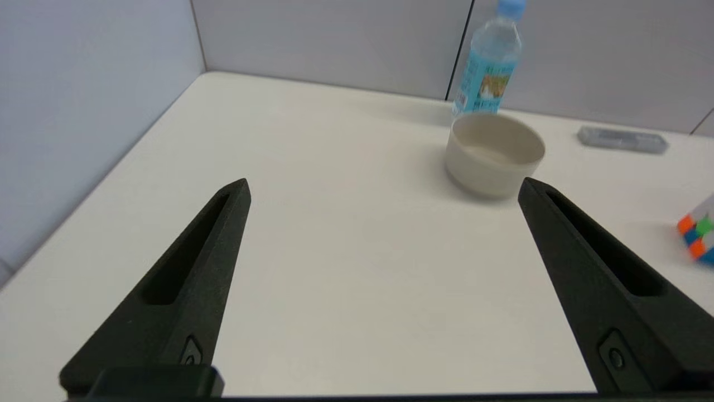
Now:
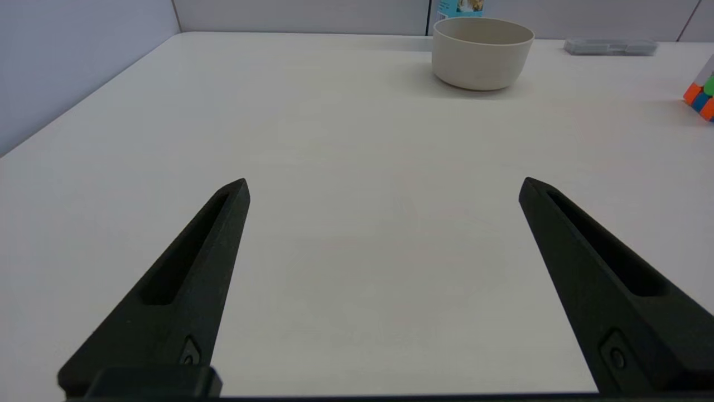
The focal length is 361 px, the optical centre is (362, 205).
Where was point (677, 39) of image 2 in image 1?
[691, 132]
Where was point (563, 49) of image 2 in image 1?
[577, 136]
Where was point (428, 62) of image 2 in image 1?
[443, 147]
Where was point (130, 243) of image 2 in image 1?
hidden
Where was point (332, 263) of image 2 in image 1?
out of view
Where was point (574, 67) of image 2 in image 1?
[583, 164]
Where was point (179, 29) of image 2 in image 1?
[205, 66]
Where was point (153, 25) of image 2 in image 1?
[180, 70]
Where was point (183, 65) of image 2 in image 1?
[207, 121]
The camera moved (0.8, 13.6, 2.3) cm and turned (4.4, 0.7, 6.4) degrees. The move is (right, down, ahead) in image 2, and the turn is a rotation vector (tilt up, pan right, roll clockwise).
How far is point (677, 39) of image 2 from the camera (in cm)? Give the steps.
Match in image 1: (691, 132)
Lens distortion: small
Corrected for the turn = (691, 132) rotated by (-4.4, -0.7, -6.4) degrees = (670, 126)
Parallax in y = 126 − 39 = 87 px
Pixels from centre = 126 − 205 = -79 px
Depth = (focal length × move down − pixels from centre × move ahead) ÷ parallax = (361 × 13.6 − (-79) × 2.3) ÷ 87 = (4909.6 − (-181.7)) ÷ 87 = 5091.3 ÷ 87 = 58.5 cm
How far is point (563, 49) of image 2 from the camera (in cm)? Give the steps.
Match in image 1: (577, 136)
Lens distortion: small
Corrected for the turn = (577, 136) rotated by (-4.4, -0.7, -6.4) degrees = (561, 142)
Parallax in y = 142 − 49 = 93 px
Pixels from centre = 142 − 205 = -63 px
Depth = (focal length × move down − pixels from centre × move ahead) ÷ parallax = (361 × 13.6 − (-63) × 2.3) ÷ 93 = (4909.6 − (-144.9)) ÷ 93 = 5054.5 ÷ 93 = 54.3 cm
